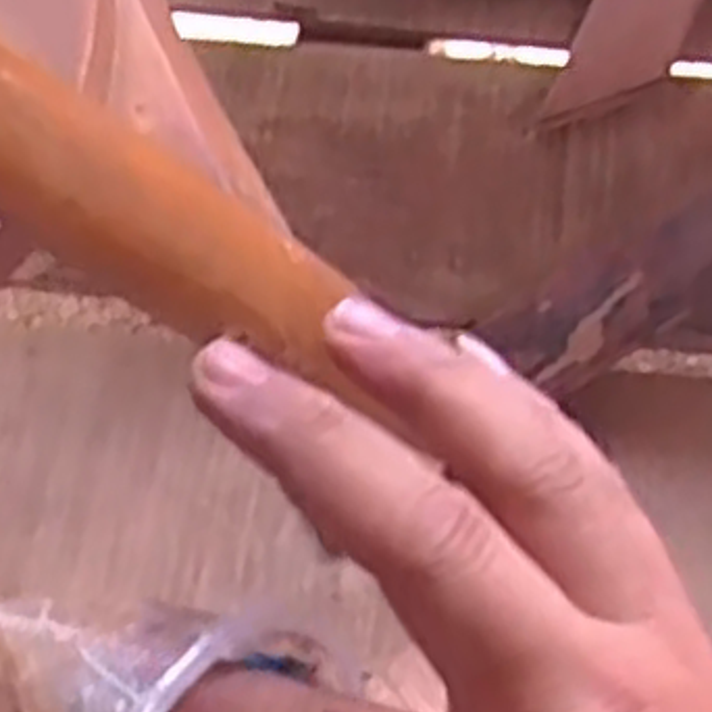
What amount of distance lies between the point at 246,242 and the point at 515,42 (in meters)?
0.563

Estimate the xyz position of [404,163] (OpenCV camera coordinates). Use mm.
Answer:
(31, -123, 881)

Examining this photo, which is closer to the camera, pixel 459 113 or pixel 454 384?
pixel 454 384

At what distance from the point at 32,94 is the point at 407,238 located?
57.9 cm

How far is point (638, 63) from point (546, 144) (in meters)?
0.082

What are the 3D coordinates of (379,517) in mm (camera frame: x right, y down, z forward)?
(4, 27, 243)

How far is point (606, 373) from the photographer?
0.801 meters

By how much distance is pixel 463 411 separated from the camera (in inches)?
10.24

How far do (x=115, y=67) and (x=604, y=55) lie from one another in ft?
1.659

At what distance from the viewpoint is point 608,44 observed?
880mm

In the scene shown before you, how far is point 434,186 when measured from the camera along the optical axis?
34.35 inches

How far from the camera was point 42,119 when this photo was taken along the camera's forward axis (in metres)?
0.296

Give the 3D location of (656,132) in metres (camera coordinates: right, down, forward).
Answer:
(0.191, -0.142, 0.864)

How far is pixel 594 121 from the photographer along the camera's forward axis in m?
0.871

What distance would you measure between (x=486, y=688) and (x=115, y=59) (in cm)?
26.6

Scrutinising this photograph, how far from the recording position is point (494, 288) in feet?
2.755

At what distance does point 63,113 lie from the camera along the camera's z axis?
11.85 inches

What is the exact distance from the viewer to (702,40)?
2.912ft

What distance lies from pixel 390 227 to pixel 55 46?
0.450 metres
